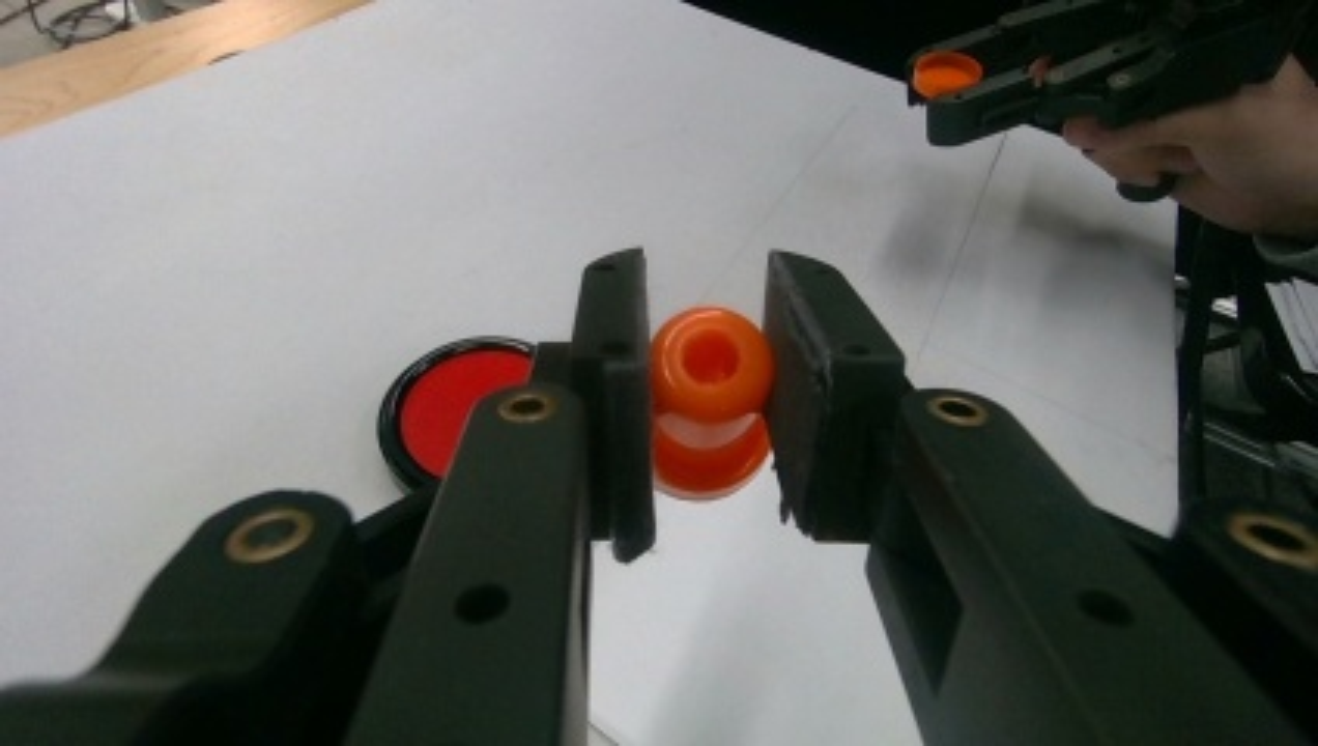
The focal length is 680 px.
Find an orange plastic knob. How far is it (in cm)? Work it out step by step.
Position in the image: (710, 355)
Opposite edges: (711, 309), (711, 498)
Size in pixels = 498 - 309 = 189 px
Real size: about 3.0 cm
Depth = focal length * real size / size in pixels = 680 * 3.0 / 189 = 10.8 cm
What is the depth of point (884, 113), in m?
0.429
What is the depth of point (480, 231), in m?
0.298
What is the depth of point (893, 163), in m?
0.390
